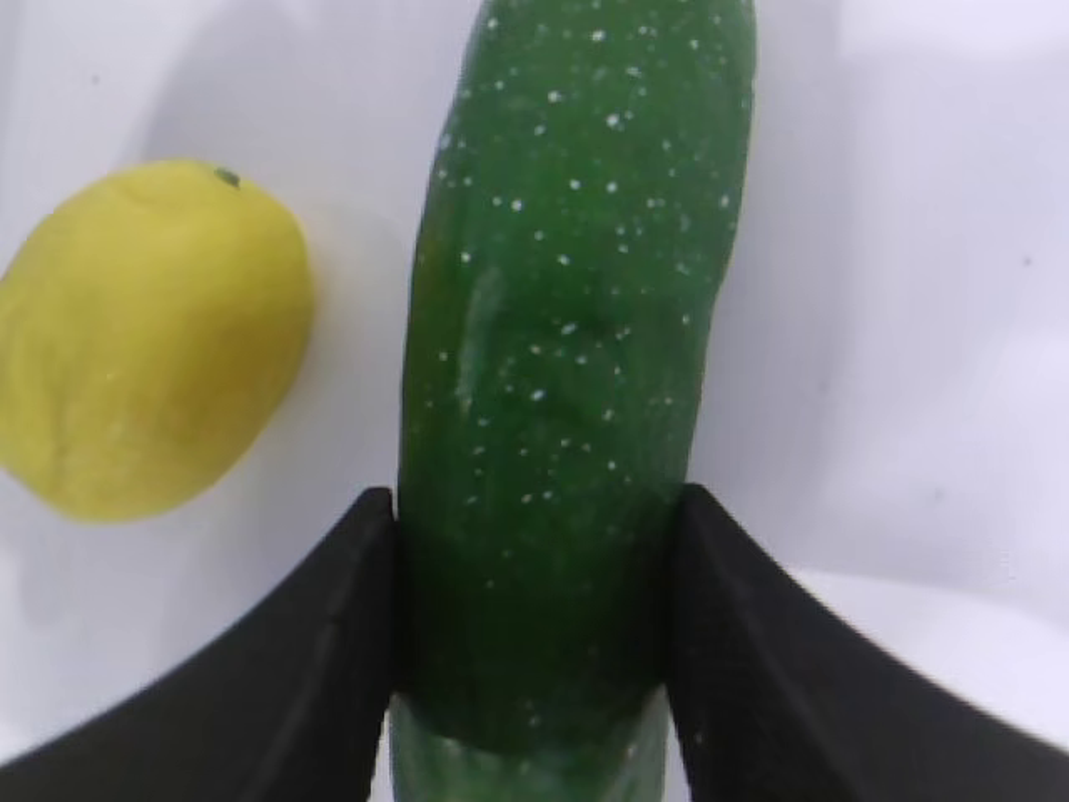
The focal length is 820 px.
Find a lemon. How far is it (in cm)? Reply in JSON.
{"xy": [152, 343], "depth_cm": 13.0}
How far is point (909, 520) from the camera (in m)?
0.118
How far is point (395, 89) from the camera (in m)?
0.148
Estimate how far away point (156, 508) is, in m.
0.141
